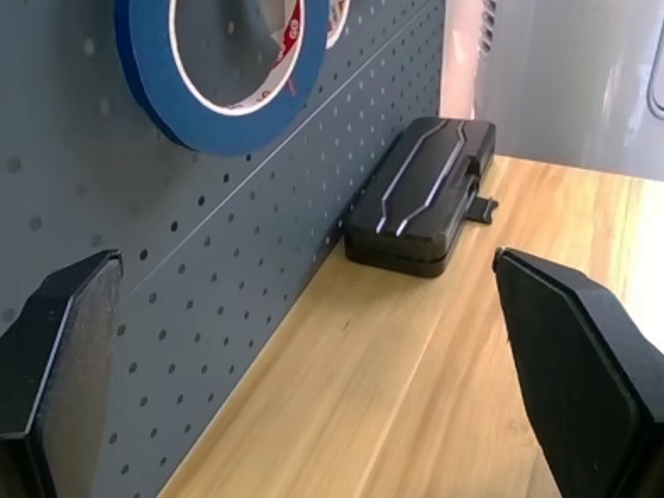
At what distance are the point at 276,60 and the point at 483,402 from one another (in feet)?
0.776

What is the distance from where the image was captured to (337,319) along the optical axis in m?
0.474

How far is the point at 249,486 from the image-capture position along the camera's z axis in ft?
1.190

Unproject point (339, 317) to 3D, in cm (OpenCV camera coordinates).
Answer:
(0.5, 4.9, 47.5)

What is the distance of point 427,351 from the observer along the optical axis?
450 mm

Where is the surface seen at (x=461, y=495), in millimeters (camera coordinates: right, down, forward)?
(69, 132, 360)

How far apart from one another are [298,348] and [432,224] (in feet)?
0.465

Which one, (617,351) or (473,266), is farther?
(473,266)

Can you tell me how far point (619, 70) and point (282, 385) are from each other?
28.21 inches

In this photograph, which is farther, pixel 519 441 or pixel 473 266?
pixel 473 266

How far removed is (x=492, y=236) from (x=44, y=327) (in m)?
0.498

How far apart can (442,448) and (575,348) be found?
0.302 m

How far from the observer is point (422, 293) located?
0.499 meters

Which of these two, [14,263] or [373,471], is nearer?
[14,263]

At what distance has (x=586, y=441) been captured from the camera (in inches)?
3.85

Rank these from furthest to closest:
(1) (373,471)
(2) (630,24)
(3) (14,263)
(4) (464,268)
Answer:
1. (2) (630,24)
2. (4) (464,268)
3. (1) (373,471)
4. (3) (14,263)

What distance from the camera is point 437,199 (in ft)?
1.734

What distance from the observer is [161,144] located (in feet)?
0.929

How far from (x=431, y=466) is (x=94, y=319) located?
30.5 cm

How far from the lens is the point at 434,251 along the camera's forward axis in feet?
1.642

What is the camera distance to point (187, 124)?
0.268 m

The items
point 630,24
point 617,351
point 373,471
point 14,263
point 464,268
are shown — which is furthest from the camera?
point 630,24

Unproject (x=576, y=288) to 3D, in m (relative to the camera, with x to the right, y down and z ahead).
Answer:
(0.038, 0.006, 0.107)
